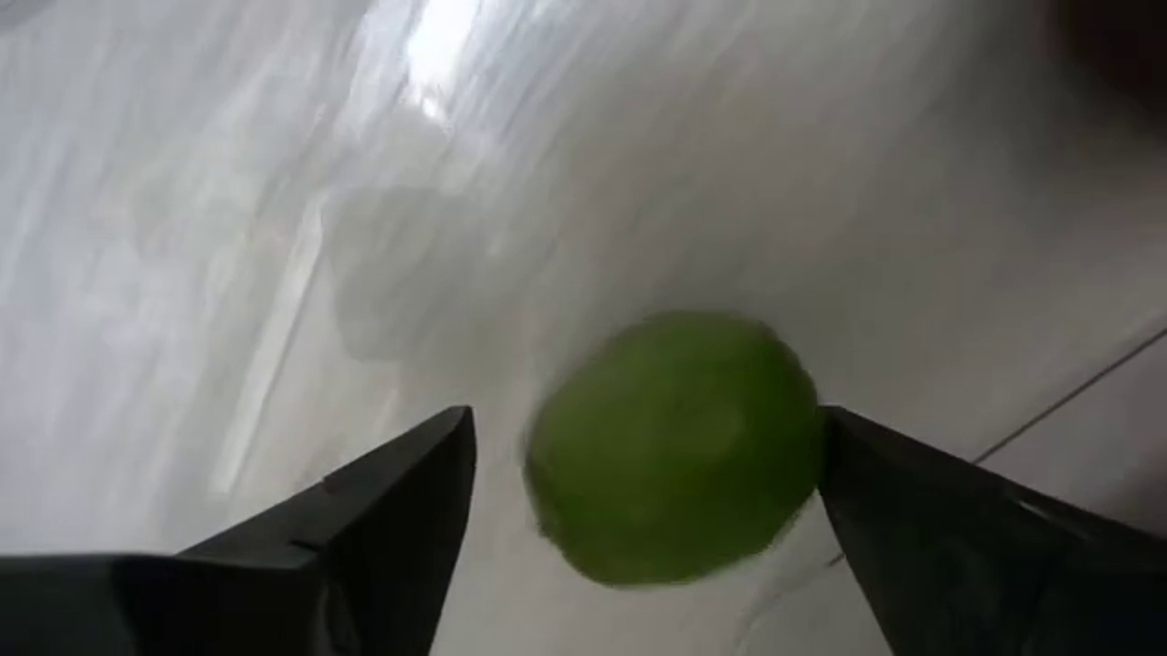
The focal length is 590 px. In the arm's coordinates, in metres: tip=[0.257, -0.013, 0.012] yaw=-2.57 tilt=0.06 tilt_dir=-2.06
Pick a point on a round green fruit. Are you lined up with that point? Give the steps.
Round green fruit: pixel (675, 447)
Going straight down, the gripper lands at: (644, 436)
Gap right in the picture ≈ 0.005 m
Gap up in the picture ≈ 0.000 m
Picture right, in the arm's axes = (cos(yaw), sin(yaw)) = (cos(-2.57), sin(-2.57)) = (-0.841, -0.541)
Picture up, in the arm's axes = (-sin(yaw), cos(yaw)) = (0.541, -0.841)
Move = gap right * picture right + gap up * picture up = 0.005 * (-0.841, -0.541) + 0.000 * (0.541, -0.841) = (-0.004, -0.003) m
Target = tip + move = (0.257, -0.013) + (-0.004, -0.003) = (0.253, -0.016) m
Distance to move = sqrt((-0.004)^2 + (-0.003)^2) = 0.005 m
Lined up (within 0.02 m)? 0.005 < 0.02, so yes
